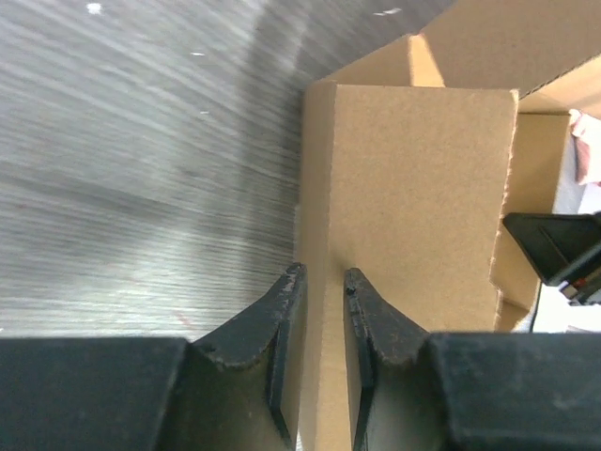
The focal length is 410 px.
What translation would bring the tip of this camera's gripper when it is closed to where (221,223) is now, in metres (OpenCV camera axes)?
(-0.044, -0.020, 0.035)

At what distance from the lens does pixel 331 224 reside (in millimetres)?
142

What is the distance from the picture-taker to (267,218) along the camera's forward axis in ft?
0.66

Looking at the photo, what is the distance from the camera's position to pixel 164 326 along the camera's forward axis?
0.18 metres

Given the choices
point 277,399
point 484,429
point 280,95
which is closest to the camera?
point 484,429

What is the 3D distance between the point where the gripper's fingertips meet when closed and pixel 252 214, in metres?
0.06

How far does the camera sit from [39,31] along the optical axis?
12.6 cm

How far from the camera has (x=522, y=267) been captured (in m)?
0.36

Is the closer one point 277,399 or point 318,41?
point 277,399

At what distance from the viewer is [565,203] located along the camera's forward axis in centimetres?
62.0

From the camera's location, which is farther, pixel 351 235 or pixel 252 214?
pixel 252 214

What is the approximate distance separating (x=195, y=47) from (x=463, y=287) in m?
0.14

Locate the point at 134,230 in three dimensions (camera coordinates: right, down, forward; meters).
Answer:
(-0.063, 0.002, 0.159)

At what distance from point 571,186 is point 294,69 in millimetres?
622

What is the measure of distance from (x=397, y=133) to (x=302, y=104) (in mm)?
81

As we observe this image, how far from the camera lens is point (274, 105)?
191 millimetres

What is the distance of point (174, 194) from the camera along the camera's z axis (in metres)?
0.17

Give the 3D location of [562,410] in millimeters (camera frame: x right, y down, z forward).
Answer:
(20, 14, 29)

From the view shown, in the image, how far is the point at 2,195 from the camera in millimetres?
129

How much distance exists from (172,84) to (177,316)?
9.5 centimetres

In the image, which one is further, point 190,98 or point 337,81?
point 337,81

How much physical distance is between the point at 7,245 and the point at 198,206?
6.6 centimetres

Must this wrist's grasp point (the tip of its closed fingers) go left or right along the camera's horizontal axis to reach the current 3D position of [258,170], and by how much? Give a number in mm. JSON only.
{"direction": "left", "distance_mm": 28}

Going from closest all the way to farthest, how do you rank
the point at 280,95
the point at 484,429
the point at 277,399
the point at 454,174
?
the point at 484,429
the point at 277,399
the point at 454,174
the point at 280,95

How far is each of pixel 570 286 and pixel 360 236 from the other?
0.25 meters

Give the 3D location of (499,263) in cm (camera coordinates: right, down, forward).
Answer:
(19.1, 3.7, 37.6)

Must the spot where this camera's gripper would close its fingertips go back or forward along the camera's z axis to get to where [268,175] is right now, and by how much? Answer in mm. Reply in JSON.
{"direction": "forward", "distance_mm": 48}
